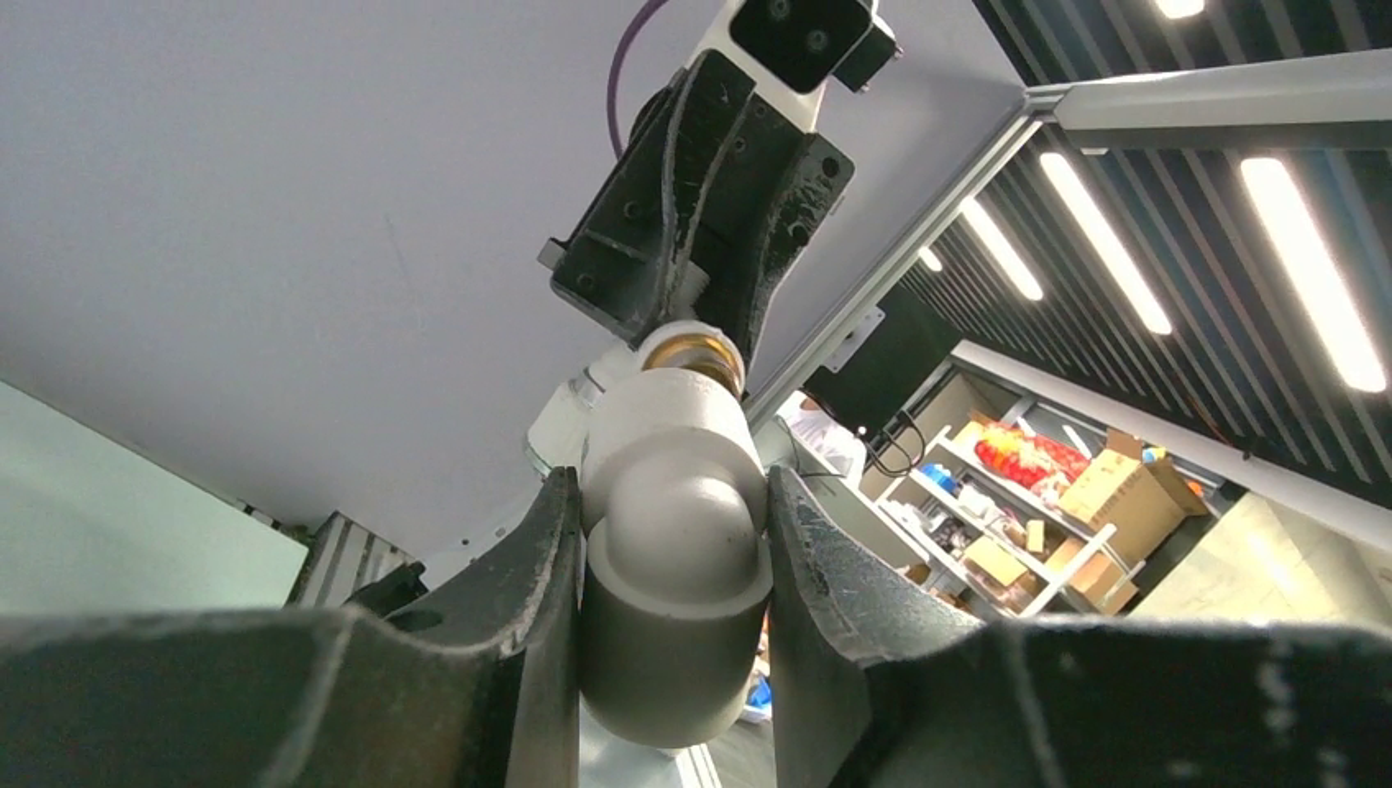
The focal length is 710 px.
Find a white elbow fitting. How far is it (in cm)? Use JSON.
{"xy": [678, 575], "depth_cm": 11.4}
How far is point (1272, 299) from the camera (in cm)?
270.3
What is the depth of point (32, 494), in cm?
52.8
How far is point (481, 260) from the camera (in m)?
0.75
